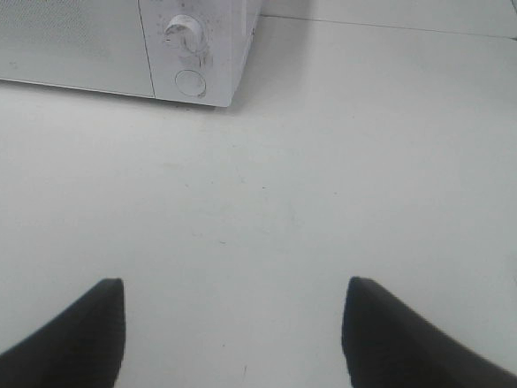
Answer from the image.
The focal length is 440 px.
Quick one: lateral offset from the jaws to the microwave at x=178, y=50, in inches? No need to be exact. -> Left 2in.
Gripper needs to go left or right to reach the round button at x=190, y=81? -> Left.
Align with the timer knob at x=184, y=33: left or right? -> Left.
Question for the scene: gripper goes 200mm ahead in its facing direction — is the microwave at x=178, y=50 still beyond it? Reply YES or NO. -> YES.
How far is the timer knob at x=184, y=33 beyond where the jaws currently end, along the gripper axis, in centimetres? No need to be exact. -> Approximately 36cm.
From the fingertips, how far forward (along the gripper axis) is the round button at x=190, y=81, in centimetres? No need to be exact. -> Approximately 41cm.
